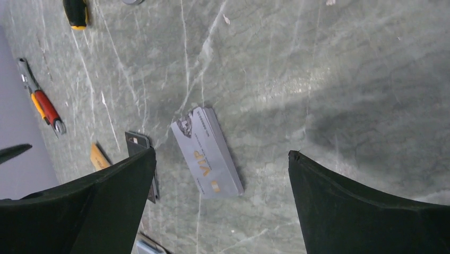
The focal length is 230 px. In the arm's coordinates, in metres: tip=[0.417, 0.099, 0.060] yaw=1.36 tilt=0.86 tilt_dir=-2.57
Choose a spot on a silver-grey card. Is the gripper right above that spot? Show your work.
Silver-grey card: at (207, 153)
Spot straight below the gripper: (261, 135)
Error right in the picture ≈ -0.052 m
Error up in the picture ≈ -0.028 m
Picture right, in the arm's axes = (cos(yaw), sin(yaw)) = (cos(1.36), sin(1.36)) = (0.209, 0.978)
Picture up, in the arm's axes = (-sin(yaw), cos(yaw)) = (-0.978, 0.209)
Move = error right × picture right + error up × picture up = -0.052 × (0.209, 0.978) + (-0.028) × (-0.978, 0.209) = (0.017, -0.057) m
Target = tip + move = (0.417, 0.099) + (0.017, -0.057) = (0.434, 0.042) m
Distance to move = √(0.017² + (-0.057)²) = 0.059 m
Lined up (within 0.02 m)? 0.059 ≥ 0.02, so no
